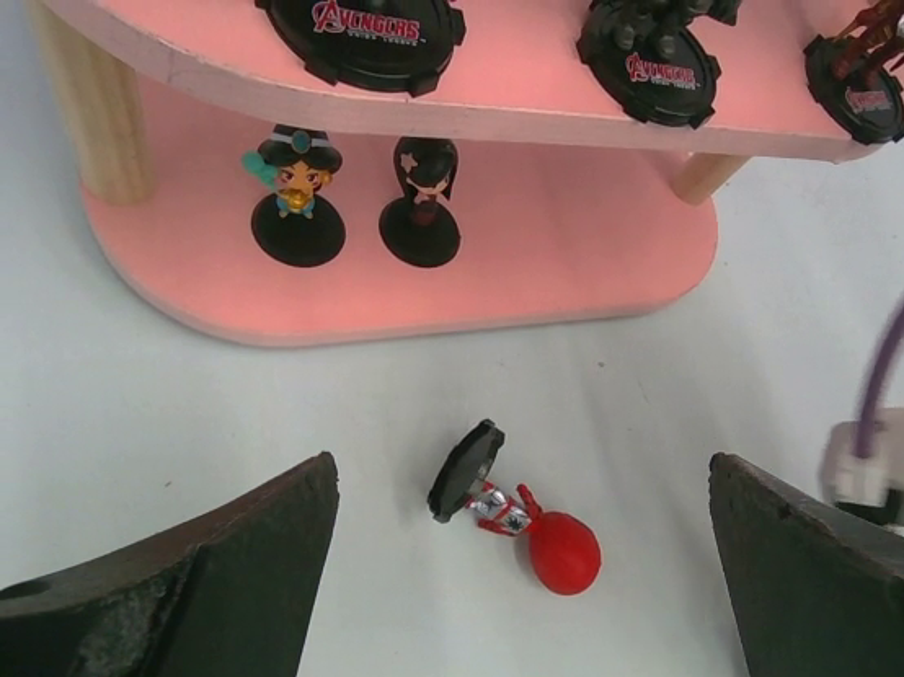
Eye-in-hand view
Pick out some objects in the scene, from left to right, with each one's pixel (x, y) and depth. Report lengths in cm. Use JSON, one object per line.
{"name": "dark-haired figurine", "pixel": [294, 224], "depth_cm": 33.1}
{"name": "black Avengers figurine", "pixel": [366, 44], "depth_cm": 17.7}
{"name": "dark-haired figurine", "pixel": [418, 227], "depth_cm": 36.0}
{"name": "pink shelf", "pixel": [518, 75], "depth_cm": 20.3}
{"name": "pink shelf", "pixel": [552, 234], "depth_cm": 40.4}
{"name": "red figurine", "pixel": [565, 553], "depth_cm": 32.8}
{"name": "black Avengers figurine", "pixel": [643, 53], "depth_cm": 22.6}

